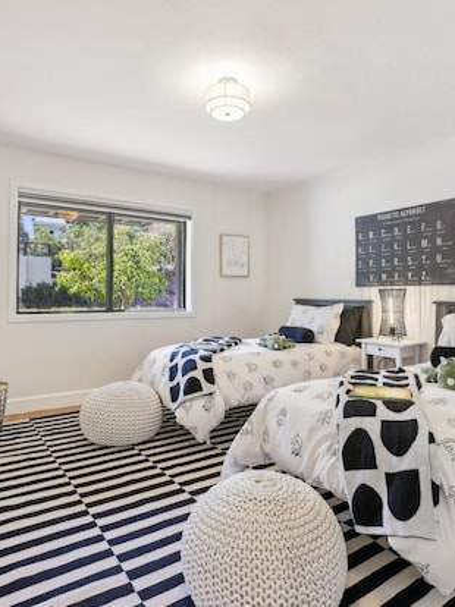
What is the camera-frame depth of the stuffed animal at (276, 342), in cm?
370.1
